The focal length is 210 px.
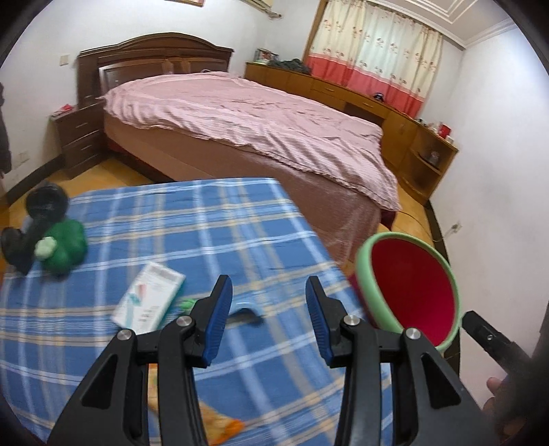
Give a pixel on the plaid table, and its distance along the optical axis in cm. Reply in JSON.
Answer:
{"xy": [206, 240], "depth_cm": 28.5}

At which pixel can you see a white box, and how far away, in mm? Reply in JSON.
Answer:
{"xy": [149, 302], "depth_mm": 182}

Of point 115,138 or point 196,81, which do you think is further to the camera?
point 196,81

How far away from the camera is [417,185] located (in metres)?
2.07

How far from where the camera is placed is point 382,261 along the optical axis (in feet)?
1.26

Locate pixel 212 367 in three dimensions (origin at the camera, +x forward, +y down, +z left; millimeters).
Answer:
(168, 139, 59)

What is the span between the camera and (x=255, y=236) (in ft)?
1.02

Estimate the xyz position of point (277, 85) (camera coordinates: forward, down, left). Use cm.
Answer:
(268.0, -213.2, -7.2)

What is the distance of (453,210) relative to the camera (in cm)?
134.2

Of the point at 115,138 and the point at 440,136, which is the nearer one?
the point at 115,138

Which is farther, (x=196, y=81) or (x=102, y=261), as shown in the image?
(x=196, y=81)

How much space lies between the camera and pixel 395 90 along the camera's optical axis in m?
2.20

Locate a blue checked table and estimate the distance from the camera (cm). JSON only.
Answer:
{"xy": [240, 233], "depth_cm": 30.9}

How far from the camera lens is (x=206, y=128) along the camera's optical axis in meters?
0.84

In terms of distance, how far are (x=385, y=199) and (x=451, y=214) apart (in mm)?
1329

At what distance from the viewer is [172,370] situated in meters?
0.05

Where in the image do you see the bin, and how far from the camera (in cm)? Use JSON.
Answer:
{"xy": [410, 288], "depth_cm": 38.8}

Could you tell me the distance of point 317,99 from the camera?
2.57m

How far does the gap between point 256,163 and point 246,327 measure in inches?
26.40

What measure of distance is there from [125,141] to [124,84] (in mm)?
652

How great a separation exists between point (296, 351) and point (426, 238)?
6.171 feet
